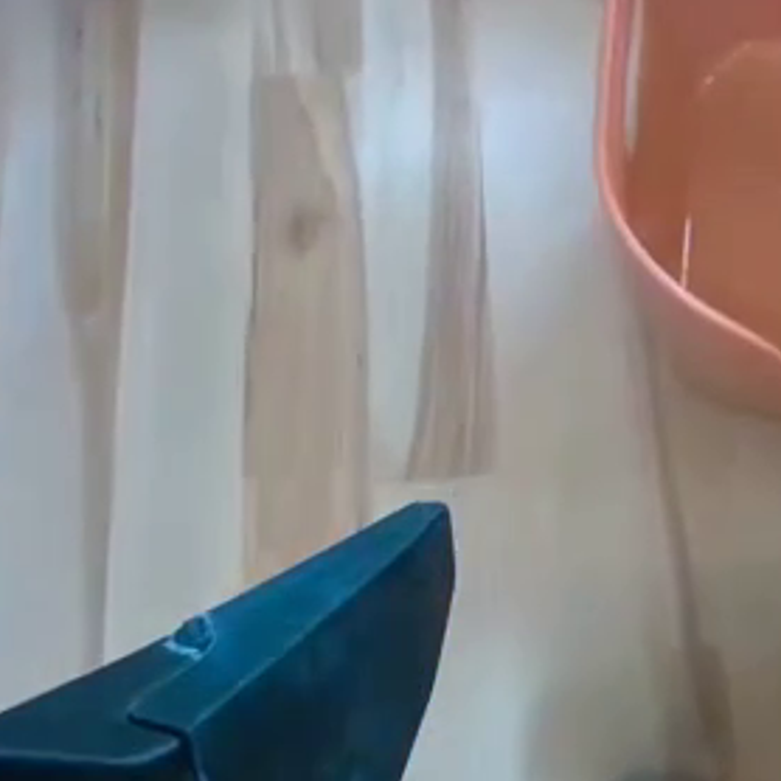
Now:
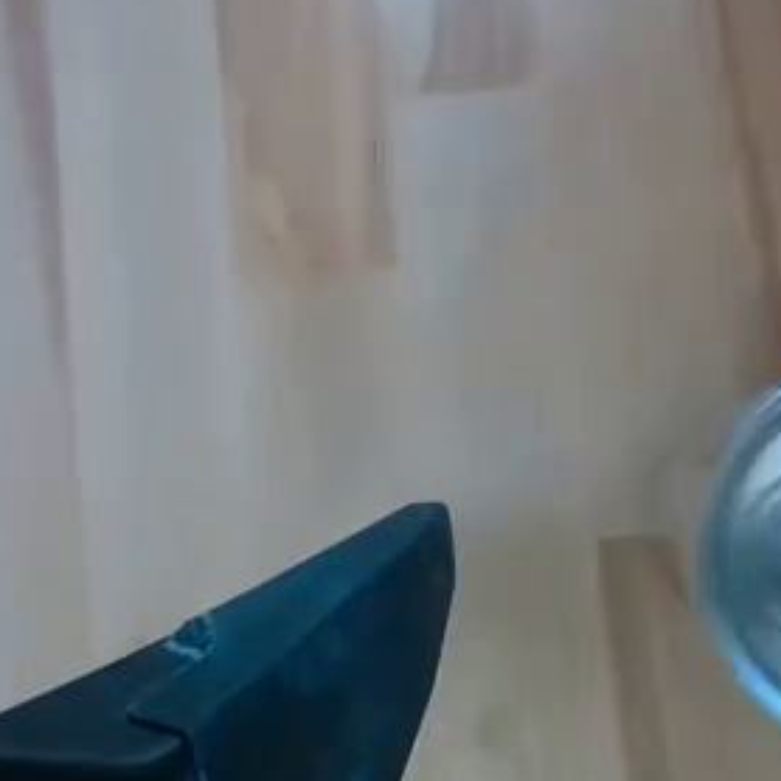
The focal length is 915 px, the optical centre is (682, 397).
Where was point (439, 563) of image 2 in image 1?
on the gripper
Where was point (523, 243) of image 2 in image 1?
[477, 608]
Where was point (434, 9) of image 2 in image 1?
[416, 409]
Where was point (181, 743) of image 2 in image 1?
on the gripper
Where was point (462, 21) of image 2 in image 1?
[438, 418]
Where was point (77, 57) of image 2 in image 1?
[133, 453]
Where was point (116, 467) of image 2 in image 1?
out of view
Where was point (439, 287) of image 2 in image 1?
hidden
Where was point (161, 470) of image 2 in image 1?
out of view
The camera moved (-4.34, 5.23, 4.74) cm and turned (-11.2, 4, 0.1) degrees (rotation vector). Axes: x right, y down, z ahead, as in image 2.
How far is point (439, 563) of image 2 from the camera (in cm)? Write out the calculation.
In image 1: it moves with the camera, so can't triangulate
Estimated depth ≈ 9.9 cm
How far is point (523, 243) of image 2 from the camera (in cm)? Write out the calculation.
In image 1: (477, 608)
Lens distortion: small
Corrected for the turn = (477, 608) rotated by (11.2, -4, -0.1) degrees = (415, 428)
Parallax in y = 428 - 243 = 185 px
Pixels from centre = 428 - 397 = 31 px
Depth = (focal length * move down - pixels from centre * move ahead) / parallax = (915 * 5.23 - 31 * 4.74) / 185 = (4785.45 - 146.94) / 185 = 4638.51 / 185 = 25.1 cm
